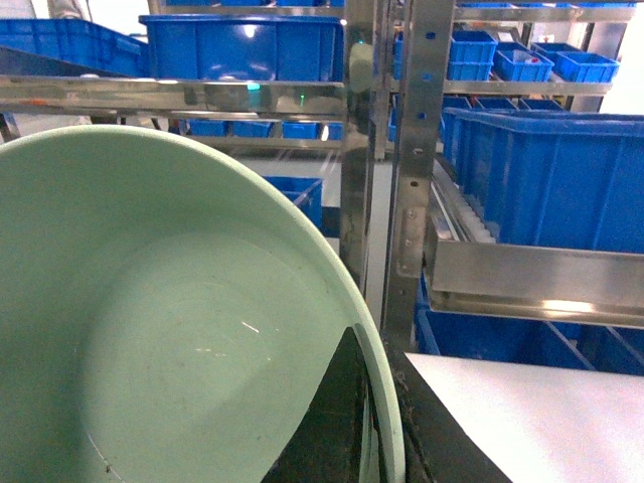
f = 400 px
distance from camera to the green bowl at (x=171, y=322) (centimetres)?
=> It's 11.7 centimetres away.
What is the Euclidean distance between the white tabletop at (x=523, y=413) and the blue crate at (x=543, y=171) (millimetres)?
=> Roughly 303 millimetres in a straight line.
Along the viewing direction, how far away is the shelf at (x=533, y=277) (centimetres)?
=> It's about 50.3 centimetres away.
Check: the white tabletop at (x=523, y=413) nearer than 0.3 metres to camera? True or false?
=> false
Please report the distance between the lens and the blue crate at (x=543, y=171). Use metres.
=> Estimated at 0.467 metres.
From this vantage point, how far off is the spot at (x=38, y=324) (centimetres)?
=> It's roughly 11.3 centimetres from the lens.
